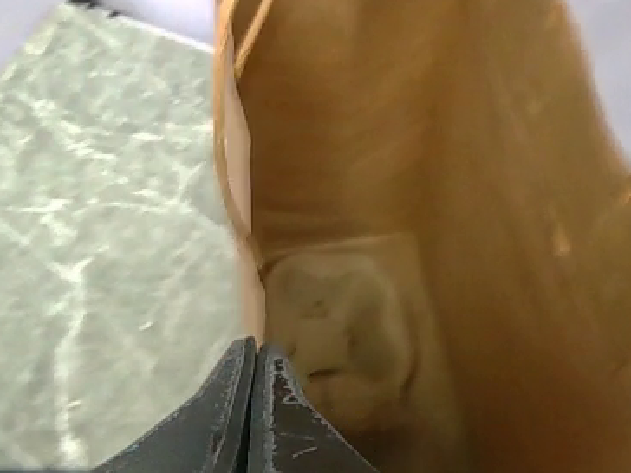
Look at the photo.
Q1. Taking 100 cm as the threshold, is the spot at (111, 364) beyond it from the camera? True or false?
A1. False.

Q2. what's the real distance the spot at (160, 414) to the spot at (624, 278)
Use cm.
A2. 35.4 cm.

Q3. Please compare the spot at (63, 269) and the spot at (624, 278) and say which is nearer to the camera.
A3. The spot at (624, 278).

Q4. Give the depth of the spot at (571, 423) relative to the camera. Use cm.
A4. 26.7 cm.

